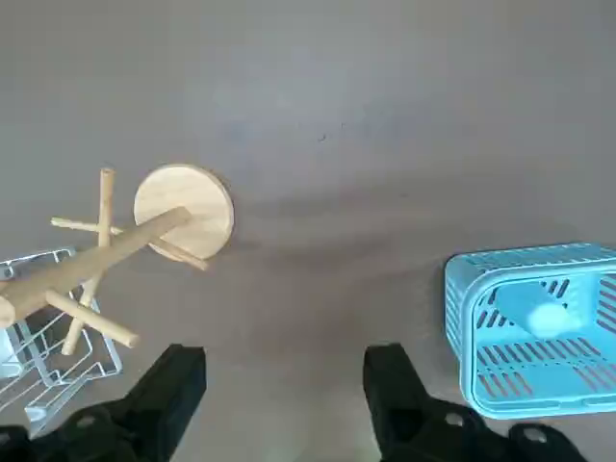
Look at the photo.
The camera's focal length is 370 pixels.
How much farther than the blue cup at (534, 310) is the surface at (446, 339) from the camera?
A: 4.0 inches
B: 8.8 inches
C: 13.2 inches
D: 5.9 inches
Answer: A
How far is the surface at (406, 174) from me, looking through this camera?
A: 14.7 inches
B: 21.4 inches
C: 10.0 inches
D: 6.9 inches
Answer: B
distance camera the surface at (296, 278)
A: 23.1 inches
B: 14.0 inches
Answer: A
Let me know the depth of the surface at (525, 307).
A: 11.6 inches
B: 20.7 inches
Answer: B
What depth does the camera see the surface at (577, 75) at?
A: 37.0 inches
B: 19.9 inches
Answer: B
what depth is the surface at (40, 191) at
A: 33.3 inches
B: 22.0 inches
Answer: B
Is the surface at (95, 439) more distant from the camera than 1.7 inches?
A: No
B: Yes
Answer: B
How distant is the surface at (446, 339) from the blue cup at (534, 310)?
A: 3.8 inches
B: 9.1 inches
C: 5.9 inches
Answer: C
